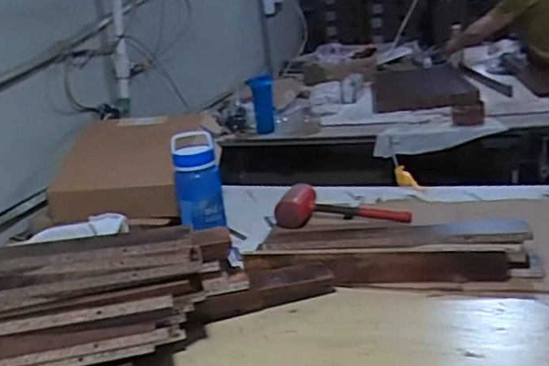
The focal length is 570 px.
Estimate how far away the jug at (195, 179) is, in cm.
131.6
